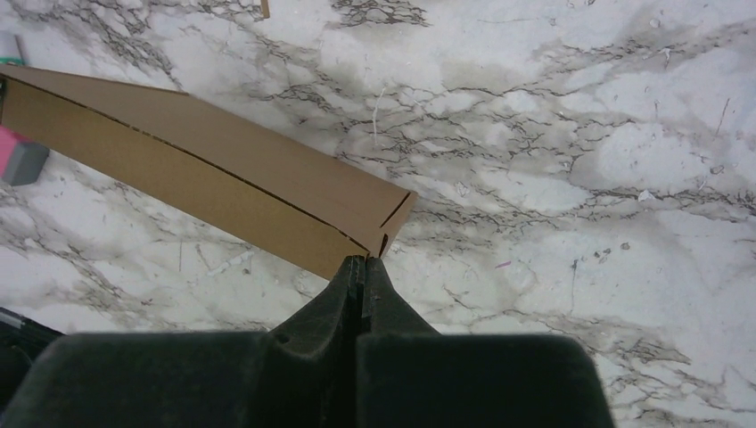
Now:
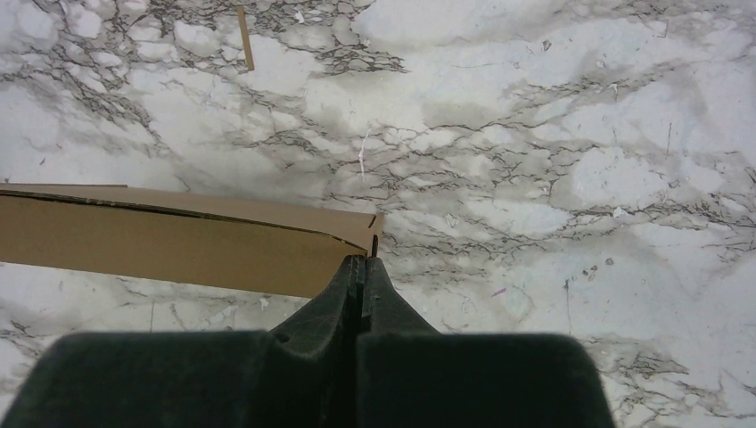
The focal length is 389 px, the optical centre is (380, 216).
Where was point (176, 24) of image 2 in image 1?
out of view
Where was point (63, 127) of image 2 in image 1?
[95, 70]
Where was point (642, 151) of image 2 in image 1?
[686, 129]
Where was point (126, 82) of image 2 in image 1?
[147, 26]
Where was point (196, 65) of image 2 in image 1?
[213, 10]
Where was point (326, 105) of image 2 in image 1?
[341, 60]
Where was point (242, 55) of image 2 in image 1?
[258, 1]
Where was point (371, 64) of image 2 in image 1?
[390, 15]
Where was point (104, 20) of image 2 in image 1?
out of view
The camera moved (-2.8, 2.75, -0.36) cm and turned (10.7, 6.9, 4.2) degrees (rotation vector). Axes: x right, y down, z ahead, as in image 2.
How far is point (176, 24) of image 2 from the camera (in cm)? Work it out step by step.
Same point in image 1: out of view, so can't triangulate
Estimated depth ≈ 30.0 cm
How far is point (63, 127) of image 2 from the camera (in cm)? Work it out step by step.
Same point in image 1: (95, 70)
Lens distortion: small
With the camera's turn undone = (95, 70) rotated by (-10.7, -6.9, -4.2) degrees = (24, 161)
Disparity in x = 24 - 63 = -39 px
Pixels from centre = 24 - 380 = -356 px
Depth = (focal length · move right - pixels from centre · move ahead) / disparity = (389 · (-2.8) - (-356) · (-0.36)) / (-39) = (-1089.2 - 128.16) / (-39) = -1217.36 / (-39) = 31.2 cm
